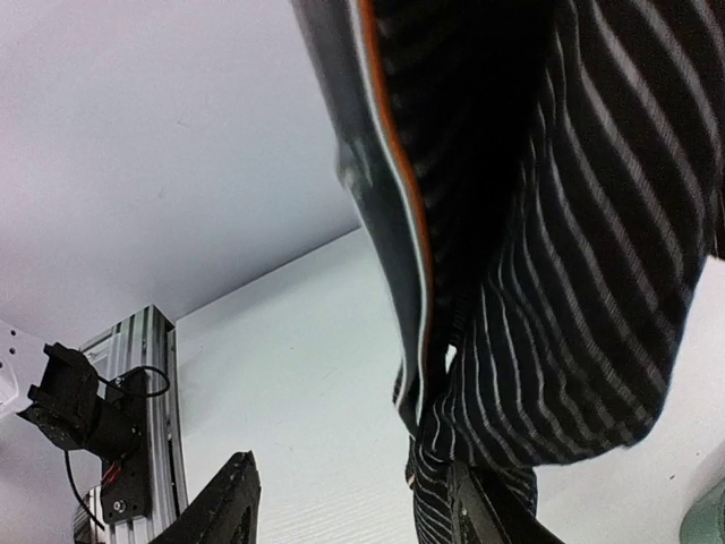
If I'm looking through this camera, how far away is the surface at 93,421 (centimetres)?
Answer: Approximately 31.3 centimetres
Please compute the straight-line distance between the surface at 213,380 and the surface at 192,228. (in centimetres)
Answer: Approximately 18.6 centimetres
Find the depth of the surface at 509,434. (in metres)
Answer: Approximately 0.062 metres
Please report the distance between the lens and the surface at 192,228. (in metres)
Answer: Approximately 0.453 metres
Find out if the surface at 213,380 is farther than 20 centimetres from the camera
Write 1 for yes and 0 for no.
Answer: 1
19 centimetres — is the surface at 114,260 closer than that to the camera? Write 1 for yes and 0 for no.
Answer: 0
